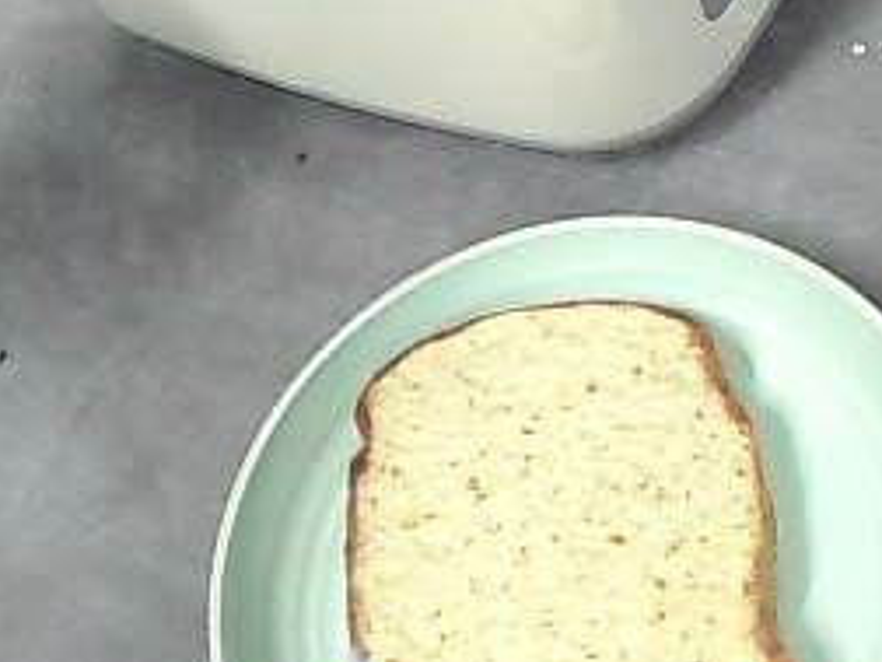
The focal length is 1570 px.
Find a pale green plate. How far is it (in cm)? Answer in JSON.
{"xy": [869, 467], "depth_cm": 40.2}
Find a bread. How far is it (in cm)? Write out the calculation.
Position in the image: (558, 530)
Edges: (351, 625), (771, 532)
Apparent size = √((771 − 351)² + (625 − 532)²) = 430 px
True size ≈ 11.2 cm
Distance from the camera = focal length × true size ÷ apparent size = 1570 × 11.2 ÷ 430 = 40.9 cm
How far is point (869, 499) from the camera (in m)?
0.40
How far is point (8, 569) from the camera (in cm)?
50.0
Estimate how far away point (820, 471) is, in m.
0.41
